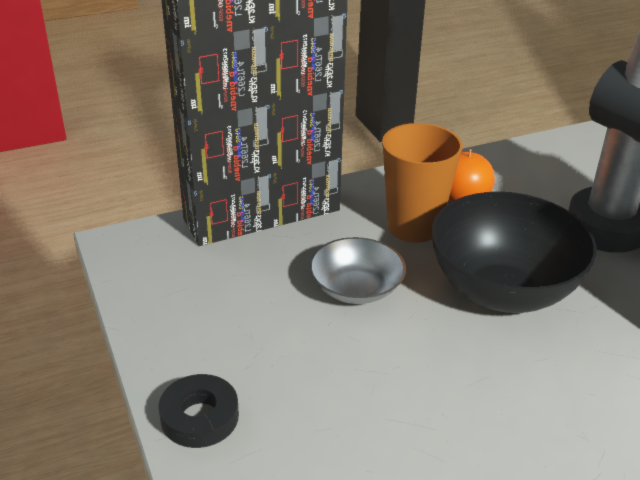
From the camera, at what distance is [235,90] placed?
864mm

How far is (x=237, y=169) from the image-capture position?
921 millimetres

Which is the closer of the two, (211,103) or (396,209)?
(211,103)

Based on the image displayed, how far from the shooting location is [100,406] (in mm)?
1913

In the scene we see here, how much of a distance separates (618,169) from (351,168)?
184.3 cm

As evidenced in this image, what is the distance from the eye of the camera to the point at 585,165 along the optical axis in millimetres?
1113

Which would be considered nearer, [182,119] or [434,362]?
[434,362]

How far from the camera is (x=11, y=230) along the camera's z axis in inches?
96.14

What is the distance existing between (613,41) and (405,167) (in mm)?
3025

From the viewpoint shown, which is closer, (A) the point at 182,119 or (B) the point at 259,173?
(A) the point at 182,119

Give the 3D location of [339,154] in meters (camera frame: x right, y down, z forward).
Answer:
(0.023, -0.099, 0.970)

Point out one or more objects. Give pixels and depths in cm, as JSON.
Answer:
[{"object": "cup", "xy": [418, 180], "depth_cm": 90.8}, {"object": "bowl", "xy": [512, 250], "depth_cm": 94.2}]

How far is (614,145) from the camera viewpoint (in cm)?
90.9

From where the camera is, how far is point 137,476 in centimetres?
176.2

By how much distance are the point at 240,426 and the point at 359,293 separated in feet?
0.695

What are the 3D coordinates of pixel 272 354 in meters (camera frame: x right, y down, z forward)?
(-0.047, 0.112, 0.823)

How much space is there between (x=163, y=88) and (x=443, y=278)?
2444 millimetres

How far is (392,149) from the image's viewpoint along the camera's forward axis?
96.0 cm
